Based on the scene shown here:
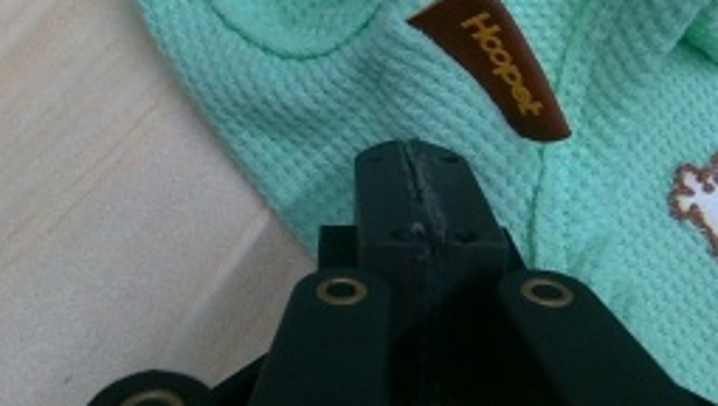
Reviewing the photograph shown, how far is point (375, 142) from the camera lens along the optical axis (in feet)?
0.32

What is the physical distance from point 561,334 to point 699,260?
70 millimetres

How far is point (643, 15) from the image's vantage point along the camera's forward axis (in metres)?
0.10

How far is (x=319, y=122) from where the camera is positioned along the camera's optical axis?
0.321 feet

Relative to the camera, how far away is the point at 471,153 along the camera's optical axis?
0.10 meters

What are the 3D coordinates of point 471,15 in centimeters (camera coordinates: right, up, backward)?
(1.5, 2.5, -8.1)

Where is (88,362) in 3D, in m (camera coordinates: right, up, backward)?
(-0.046, -0.027, -0.106)

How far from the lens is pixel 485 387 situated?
0.252 ft

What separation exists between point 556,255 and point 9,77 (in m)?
0.11

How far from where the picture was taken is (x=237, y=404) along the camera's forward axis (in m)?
0.06

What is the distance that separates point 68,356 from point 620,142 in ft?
0.34

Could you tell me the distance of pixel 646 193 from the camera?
119 mm

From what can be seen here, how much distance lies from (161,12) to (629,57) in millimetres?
79

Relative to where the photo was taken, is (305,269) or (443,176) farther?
(305,269)

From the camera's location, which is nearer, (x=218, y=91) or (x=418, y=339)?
(x=418, y=339)

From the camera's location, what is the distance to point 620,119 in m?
0.10

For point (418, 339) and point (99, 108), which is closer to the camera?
point (418, 339)
